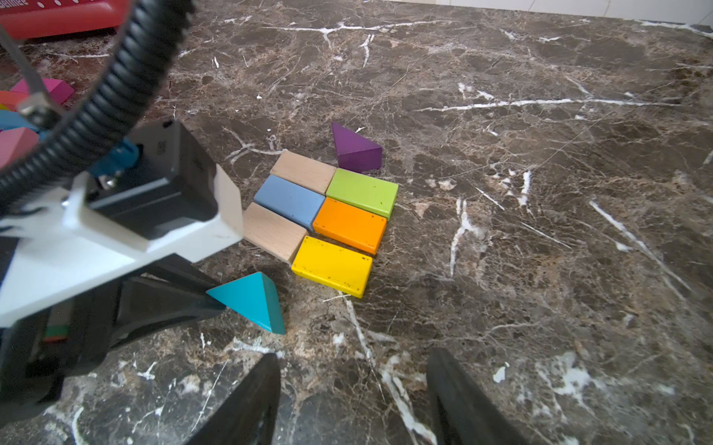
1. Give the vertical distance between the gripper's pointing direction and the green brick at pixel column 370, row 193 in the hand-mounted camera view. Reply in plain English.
The green brick at pixel column 370, row 193 is 0.009 metres up.
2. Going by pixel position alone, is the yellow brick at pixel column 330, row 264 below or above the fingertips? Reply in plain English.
In the picture, the yellow brick at pixel column 330, row 264 is above the fingertips.
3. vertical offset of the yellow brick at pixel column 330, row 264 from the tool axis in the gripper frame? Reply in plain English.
Go 0.029 metres down.
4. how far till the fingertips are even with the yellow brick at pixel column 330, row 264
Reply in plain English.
Close to 0.099 metres.
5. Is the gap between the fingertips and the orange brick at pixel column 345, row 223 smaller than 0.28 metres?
Yes
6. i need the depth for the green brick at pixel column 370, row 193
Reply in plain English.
0.222 metres from the camera.
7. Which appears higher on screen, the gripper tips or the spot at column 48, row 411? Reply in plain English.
In the camera image, the gripper tips appear higher than the spot at column 48, row 411.
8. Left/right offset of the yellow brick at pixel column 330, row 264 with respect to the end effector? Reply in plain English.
Should be 0.021 metres to the left.
